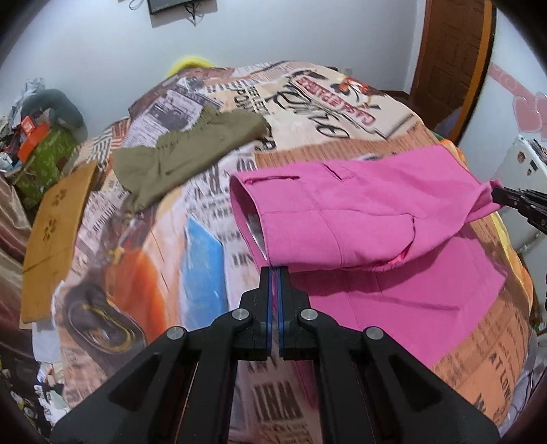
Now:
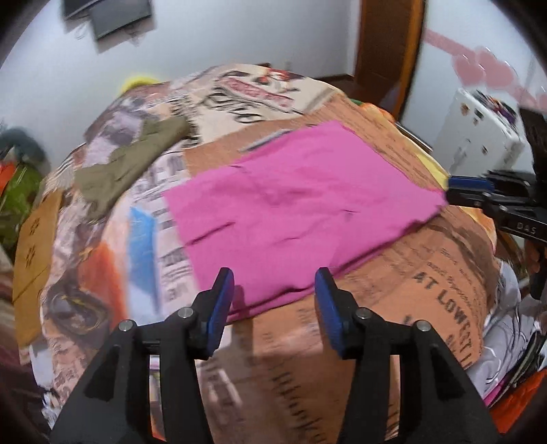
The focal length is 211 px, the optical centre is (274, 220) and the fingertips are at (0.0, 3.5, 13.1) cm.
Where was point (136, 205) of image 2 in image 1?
[194, 215]
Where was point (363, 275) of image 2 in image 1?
[456, 355]
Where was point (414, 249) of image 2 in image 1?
[491, 327]
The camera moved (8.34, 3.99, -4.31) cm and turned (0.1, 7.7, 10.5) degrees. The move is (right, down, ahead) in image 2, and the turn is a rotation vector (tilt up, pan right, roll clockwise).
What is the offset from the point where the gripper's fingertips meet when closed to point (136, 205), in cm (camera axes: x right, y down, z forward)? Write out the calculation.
In image 1: (194, 215)
Lens distortion: too large to triangulate
Depth ≈ 27.4 cm
Right of the camera ≈ -21.3 cm
Down from the camera ≈ -2.3 cm
Offset = (right, down, depth) - fingertips = (-21.3, -2.3, 27.4) - (0.0, 3.5, 13.1) = (-21.3, -5.8, 14.3) cm
Between the fingers? no
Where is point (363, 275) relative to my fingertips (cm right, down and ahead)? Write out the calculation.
In image 1: (456, 355)
Lens distortion: too large to triangulate
Depth ≈ 15.9 cm
Right of the camera ≈ 7.3 cm
Down from the camera ≈ 4.5 cm
Offset = (right, down, depth) - fingertips = (7.3, 4.5, 15.9) - (0.0, 3.5, 13.1) = (7.3, 1.0, 2.8) cm
Between the fingers? no
